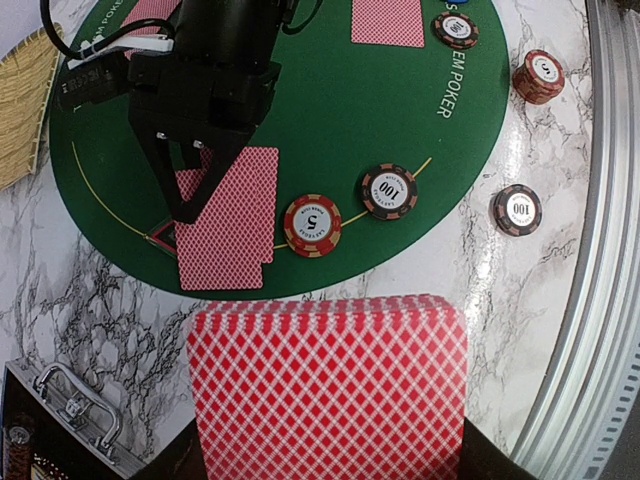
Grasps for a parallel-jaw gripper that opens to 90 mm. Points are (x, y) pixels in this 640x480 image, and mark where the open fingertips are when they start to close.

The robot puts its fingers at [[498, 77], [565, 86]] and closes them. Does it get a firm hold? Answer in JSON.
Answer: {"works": true}

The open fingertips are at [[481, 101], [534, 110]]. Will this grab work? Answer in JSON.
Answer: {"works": false, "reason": "slips"}

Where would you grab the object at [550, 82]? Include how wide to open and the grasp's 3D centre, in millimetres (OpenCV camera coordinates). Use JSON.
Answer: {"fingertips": [[507, 57], [559, 109]], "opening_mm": 64, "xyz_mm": [182, -144, 232]}

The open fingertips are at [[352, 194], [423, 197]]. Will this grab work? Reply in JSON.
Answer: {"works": true}

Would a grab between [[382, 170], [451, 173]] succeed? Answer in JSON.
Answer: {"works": false, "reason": "finger_hits_object"}

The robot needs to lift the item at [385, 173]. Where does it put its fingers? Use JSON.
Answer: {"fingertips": [[350, 173], [424, 214]]}

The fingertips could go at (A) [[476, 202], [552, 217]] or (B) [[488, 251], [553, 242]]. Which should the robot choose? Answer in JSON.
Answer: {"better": "A", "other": "misses"}

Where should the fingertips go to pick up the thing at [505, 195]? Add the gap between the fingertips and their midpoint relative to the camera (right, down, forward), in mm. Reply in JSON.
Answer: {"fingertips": [[503, 173], [528, 248]], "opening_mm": 62, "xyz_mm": [148, -28, 233]}

